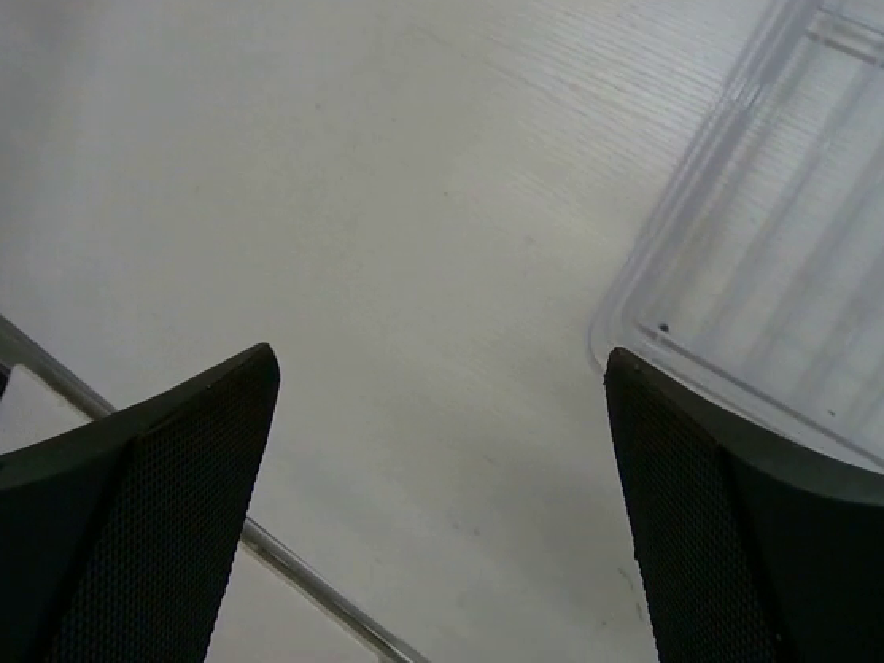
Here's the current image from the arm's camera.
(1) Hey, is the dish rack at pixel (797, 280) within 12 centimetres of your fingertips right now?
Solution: No
